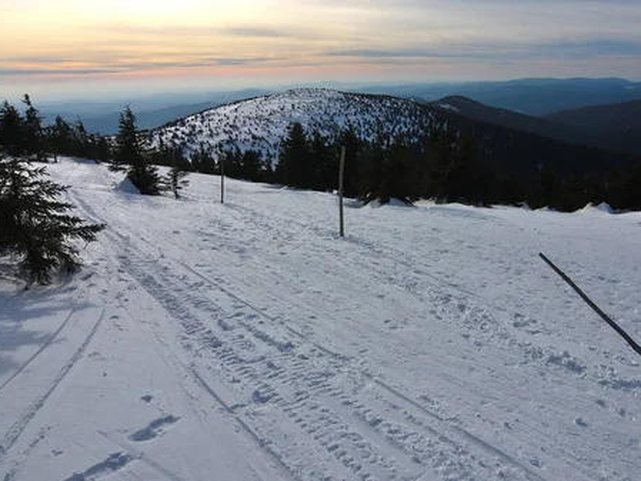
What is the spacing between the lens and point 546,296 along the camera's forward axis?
927 centimetres

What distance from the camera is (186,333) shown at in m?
7.64

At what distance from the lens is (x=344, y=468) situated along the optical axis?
4446mm

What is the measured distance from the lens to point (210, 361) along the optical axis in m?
6.63

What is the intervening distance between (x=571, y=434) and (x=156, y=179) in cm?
3722

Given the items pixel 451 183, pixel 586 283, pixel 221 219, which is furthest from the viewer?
pixel 451 183

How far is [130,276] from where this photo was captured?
35.7ft

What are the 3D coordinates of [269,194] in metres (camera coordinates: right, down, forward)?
(-3.71, -3.32, 32.28)

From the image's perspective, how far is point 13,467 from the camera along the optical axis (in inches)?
177

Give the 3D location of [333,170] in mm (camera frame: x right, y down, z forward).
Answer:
(1675, -8861, 55828)

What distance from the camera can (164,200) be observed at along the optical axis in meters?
26.9

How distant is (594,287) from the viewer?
988 cm

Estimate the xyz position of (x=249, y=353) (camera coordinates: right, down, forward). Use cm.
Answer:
(-109, 174, 686)

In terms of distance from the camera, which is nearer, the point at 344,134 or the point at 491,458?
the point at 491,458

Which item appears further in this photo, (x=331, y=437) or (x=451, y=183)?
(x=451, y=183)

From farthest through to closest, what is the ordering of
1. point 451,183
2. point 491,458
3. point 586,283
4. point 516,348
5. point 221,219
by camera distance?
point 451,183 → point 221,219 → point 586,283 → point 516,348 → point 491,458

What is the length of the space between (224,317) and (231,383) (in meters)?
2.29

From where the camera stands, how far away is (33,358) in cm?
673

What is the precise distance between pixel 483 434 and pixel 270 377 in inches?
112

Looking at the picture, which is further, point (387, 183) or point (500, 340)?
point (387, 183)

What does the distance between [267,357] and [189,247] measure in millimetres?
7685

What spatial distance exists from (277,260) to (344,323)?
458cm

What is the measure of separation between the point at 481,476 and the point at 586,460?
118 centimetres
